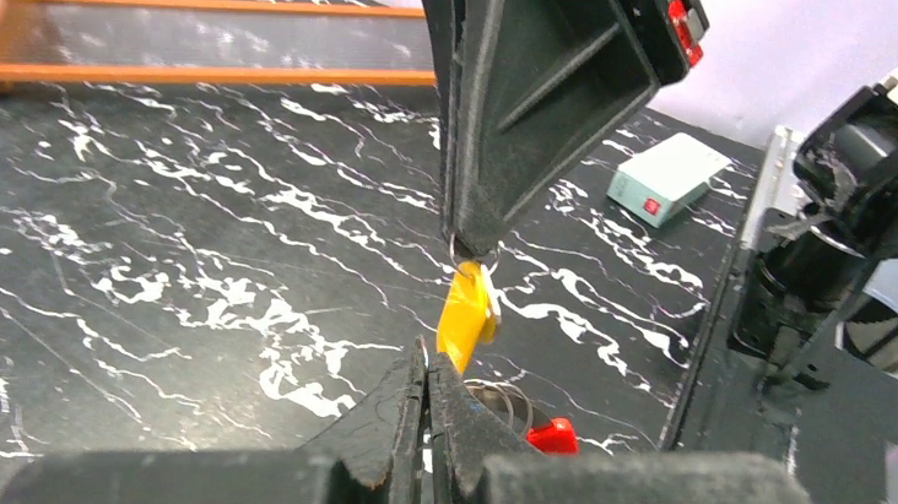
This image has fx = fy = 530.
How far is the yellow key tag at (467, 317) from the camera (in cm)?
17.0
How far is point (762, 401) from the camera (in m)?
0.348
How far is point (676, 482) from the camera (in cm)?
3.2
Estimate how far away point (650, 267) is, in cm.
42.2
